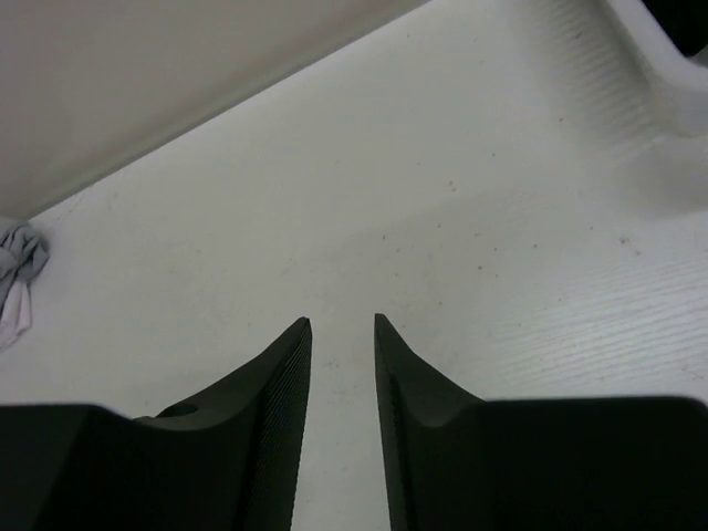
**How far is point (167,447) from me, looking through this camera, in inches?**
approximately 1.8 inches

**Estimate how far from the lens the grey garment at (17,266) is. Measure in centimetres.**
approximately 63.2 centimetres

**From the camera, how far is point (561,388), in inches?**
approximately 11.8 inches

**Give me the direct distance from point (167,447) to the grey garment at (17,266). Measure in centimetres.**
approximately 75.8 centimetres

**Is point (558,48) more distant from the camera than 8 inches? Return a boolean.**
true

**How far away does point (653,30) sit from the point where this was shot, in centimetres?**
approximately 28.5 centimetres

